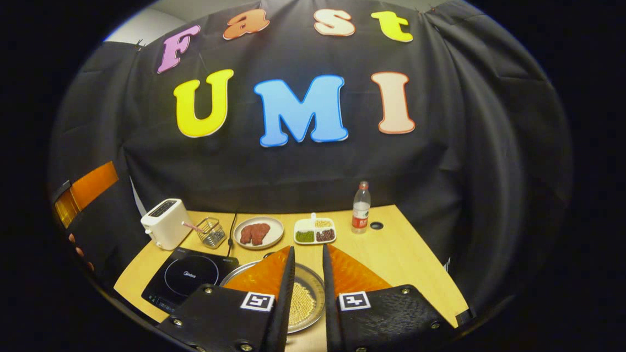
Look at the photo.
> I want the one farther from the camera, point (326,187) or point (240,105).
point (326,187)
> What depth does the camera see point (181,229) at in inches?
about 21.7 inches
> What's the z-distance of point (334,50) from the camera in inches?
about 21.0 inches
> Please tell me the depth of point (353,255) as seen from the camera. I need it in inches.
about 20.7 inches
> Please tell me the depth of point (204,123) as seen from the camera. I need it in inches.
about 24.1 inches
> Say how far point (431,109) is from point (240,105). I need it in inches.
about 32.1 inches
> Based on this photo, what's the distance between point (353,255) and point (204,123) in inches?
about 32.0 inches
